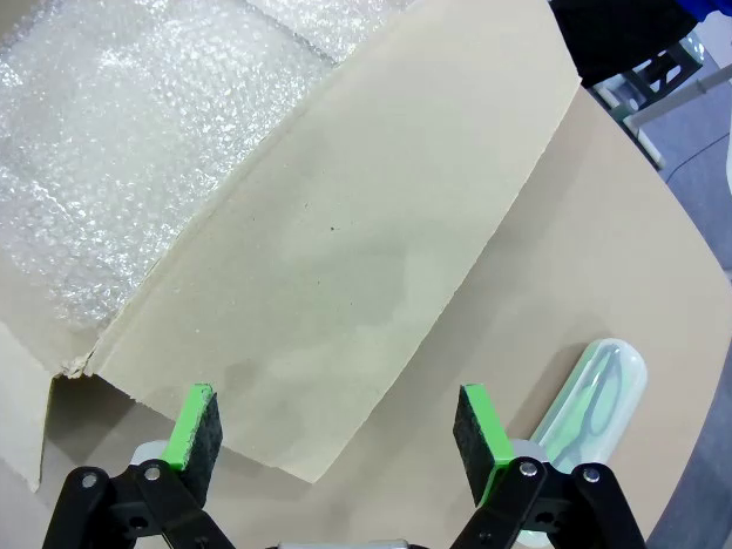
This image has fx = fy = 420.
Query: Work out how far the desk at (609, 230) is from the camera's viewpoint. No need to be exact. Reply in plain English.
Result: Looks like 31cm.
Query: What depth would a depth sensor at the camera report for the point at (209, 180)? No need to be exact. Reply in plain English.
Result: The camera is 22cm from the point at (209, 180).
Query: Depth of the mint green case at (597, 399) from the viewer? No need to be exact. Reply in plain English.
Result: Depth: 27cm.
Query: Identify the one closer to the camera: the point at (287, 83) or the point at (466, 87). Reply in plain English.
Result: Should be the point at (466, 87).
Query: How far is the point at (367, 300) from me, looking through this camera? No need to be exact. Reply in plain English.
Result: About 19cm.
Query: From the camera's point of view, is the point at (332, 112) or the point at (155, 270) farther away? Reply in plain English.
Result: The point at (332, 112), I'd say.
